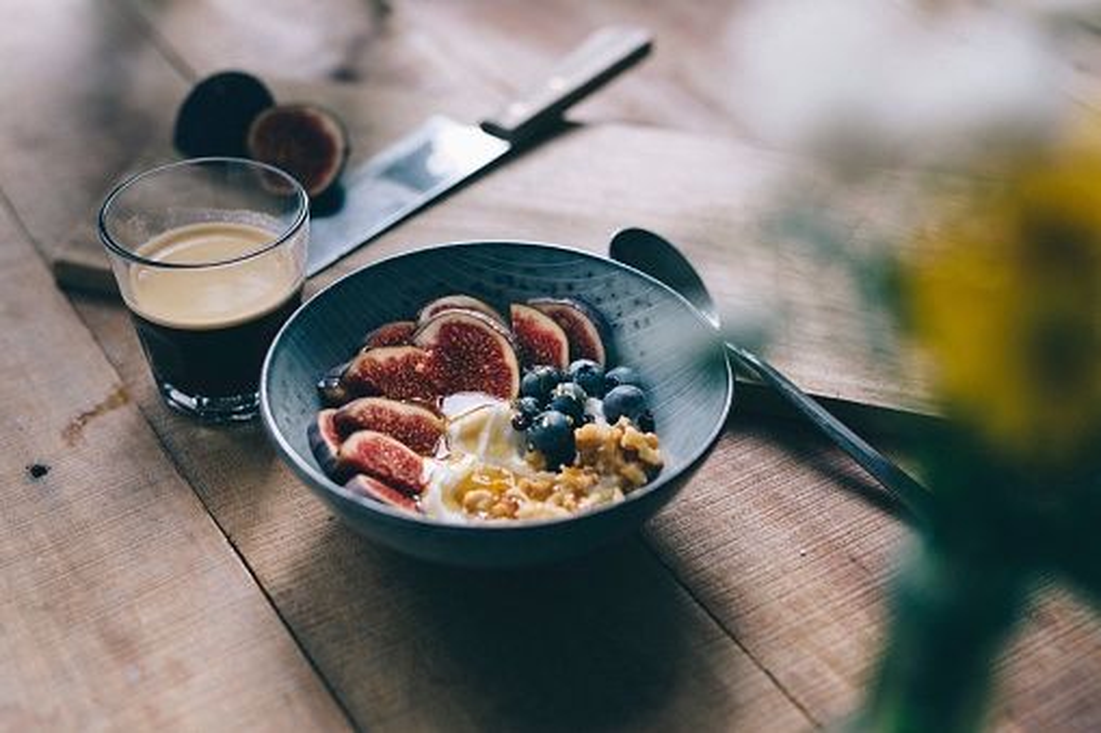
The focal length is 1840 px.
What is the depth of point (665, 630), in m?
0.579
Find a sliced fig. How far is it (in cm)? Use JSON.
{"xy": [392, 422], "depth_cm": 61.4}
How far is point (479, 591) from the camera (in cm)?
59.0
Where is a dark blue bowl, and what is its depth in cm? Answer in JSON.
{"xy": [502, 282], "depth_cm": 66.9}
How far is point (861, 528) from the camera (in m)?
0.614
